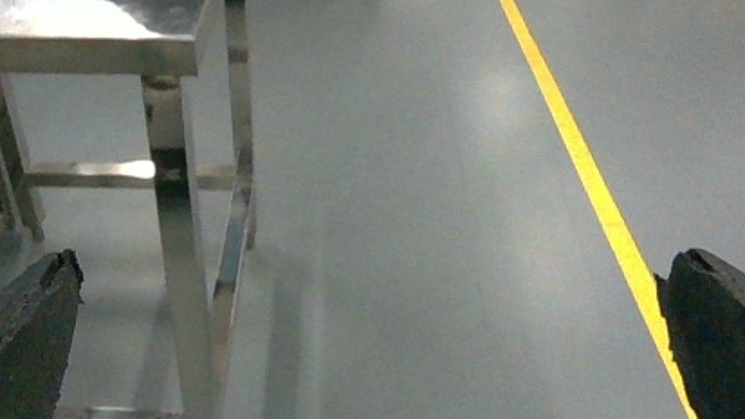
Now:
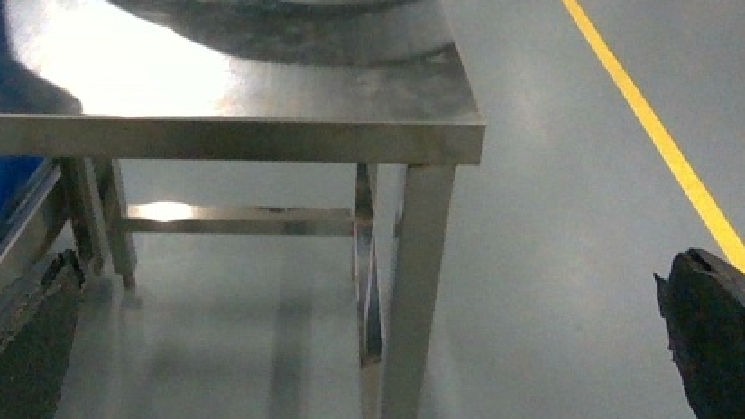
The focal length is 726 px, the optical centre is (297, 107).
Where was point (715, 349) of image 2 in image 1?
on the gripper
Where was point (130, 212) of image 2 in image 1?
[35, 168]
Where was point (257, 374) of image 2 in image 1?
[143, 315]
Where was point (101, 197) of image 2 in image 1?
[5, 154]
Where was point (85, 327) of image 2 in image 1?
out of view
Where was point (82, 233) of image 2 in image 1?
out of view
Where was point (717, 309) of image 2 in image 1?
on the gripper
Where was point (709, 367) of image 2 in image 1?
on the gripper
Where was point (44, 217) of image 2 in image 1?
out of view
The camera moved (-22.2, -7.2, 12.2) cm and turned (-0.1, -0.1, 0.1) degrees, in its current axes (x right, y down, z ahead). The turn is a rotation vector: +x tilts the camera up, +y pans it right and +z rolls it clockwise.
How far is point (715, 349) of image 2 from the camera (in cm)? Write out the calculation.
Match in image 1: it moves with the camera, so can't triangulate
Depth by eye ≈ 8.8 cm
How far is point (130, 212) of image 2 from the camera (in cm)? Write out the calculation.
Match in image 1: (35, 168)
Lens distortion: small
With the camera's turn undone = (35, 168) rotated by (0.1, 0.1, -0.1) degrees = (37, 167)
Parallax in x = 37 - 130 = -93 px
Pixels from centre = 37 - 297 = -260 px
Depth = (focal length * move right - pixels from centre * move ahead) / parallax = (726 * (-22.2) - (-260) * 12.2) / (-93) = (-16117.2 - (-3172)) / (-93) = -12945.2 / (-93) = 139.2 cm
